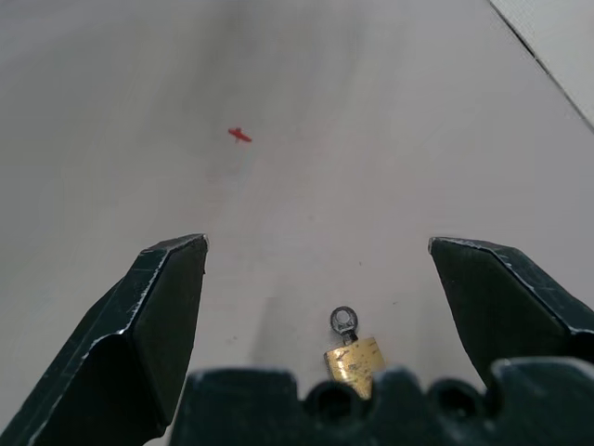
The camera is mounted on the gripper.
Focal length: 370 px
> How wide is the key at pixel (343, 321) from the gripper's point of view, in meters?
~0.012 m
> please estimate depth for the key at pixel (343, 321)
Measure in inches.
~6.4 in
